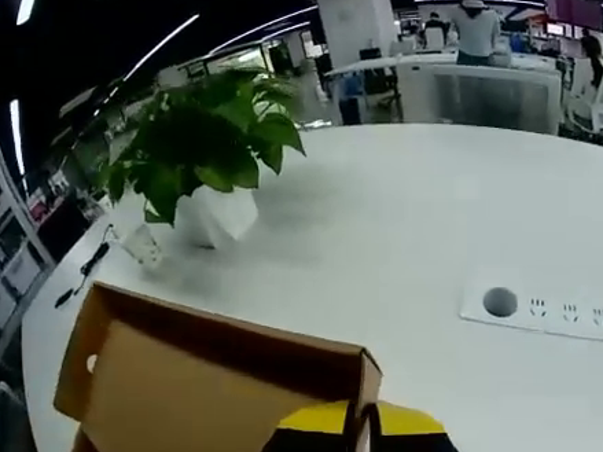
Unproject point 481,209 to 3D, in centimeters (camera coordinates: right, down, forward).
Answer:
(27.1, -3.3, 38.2)

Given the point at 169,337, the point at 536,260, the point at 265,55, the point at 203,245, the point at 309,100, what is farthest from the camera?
the point at 265,55

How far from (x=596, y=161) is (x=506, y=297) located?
52.1 cm

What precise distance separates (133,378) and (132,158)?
322mm

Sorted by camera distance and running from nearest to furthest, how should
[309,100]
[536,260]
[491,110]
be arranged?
[536,260] < [491,110] < [309,100]

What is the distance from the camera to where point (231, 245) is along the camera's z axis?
0.52 meters

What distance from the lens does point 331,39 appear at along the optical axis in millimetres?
4419

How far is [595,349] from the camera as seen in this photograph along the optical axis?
0.15 m

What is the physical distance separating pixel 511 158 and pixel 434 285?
1.299 ft

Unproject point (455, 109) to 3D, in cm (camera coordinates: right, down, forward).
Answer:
(44.6, -37.8, 75.0)

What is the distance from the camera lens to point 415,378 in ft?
0.74

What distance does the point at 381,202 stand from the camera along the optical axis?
47.6 cm

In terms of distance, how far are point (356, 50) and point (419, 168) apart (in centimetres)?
486.3

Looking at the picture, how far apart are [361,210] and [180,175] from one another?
289mm

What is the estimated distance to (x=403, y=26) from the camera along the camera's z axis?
4.23m

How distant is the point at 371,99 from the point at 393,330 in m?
4.11

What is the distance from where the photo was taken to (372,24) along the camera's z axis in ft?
12.86

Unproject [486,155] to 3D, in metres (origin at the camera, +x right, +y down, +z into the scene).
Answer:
(0.381, -0.164, 0.513)

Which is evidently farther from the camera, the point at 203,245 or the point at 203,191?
the point at 203,245

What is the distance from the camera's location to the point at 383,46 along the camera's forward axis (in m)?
4.08

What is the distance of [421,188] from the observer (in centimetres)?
47.6

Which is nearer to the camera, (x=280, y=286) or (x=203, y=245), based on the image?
(x=280, y=286)

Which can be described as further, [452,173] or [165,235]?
[165,235]
